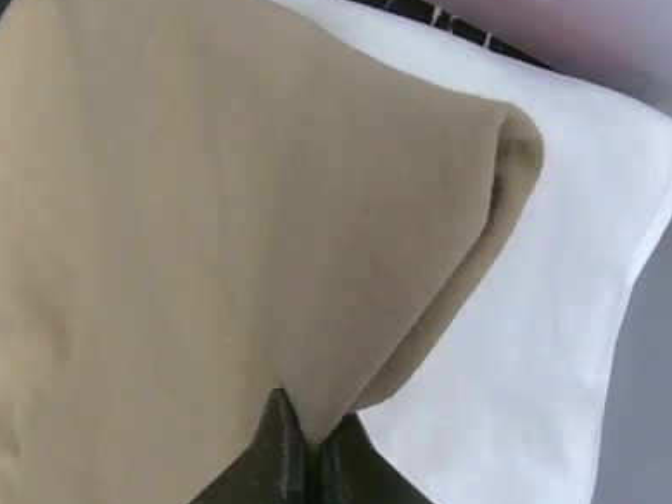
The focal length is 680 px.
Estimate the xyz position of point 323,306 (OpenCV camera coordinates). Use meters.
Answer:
(-0.002, 0.011, 0.134)

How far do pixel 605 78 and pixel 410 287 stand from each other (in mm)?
311

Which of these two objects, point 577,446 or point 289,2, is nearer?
point 289,2

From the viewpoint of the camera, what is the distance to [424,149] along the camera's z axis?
0.121 meters

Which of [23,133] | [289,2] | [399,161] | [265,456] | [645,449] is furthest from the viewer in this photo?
[645,449]

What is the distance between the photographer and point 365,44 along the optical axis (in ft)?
0.898

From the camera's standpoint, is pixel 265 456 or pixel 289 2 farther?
pixel 289 2

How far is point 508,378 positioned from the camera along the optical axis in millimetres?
312

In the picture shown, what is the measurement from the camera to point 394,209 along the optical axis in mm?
124

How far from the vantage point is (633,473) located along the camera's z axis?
0.416 m

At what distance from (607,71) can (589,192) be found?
0.272 feet

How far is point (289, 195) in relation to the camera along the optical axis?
0.480ft

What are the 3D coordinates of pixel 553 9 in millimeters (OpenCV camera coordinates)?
(102, -113, 329)

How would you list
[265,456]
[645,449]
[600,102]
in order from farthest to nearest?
[645,449]
[600,102]
[265,456]

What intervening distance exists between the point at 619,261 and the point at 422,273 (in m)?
0.261

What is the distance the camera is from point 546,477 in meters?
0.329

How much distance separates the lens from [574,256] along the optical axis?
1.085 ft

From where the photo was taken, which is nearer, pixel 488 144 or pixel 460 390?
pixel 488 144

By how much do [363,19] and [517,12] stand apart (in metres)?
0.106

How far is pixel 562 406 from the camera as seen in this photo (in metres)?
0.334

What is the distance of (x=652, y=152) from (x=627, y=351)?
0.532 ft

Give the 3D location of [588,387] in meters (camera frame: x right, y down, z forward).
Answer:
(0.130, 0.070, 0.346)
